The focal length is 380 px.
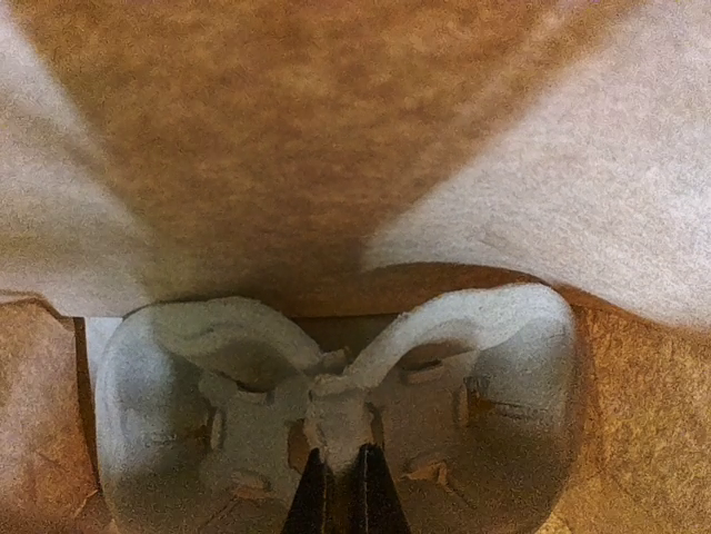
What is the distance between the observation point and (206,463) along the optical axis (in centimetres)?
12.2

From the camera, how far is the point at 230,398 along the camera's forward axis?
14.1 centimetres

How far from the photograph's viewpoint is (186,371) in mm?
139
